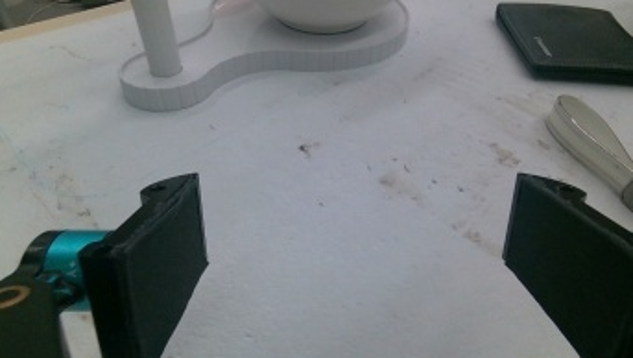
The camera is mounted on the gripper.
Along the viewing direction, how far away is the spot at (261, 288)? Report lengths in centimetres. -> Looks like 16.6 cm.
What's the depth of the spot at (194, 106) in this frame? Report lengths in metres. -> Around 0.260 m.
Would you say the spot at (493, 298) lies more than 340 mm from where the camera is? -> no
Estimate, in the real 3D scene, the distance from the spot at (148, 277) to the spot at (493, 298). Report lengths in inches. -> It's about 5.6 in.
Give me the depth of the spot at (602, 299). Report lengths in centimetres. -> Somewhere near 7.2 cm.
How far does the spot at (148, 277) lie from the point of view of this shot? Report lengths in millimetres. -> Its depth is about 74 mm.
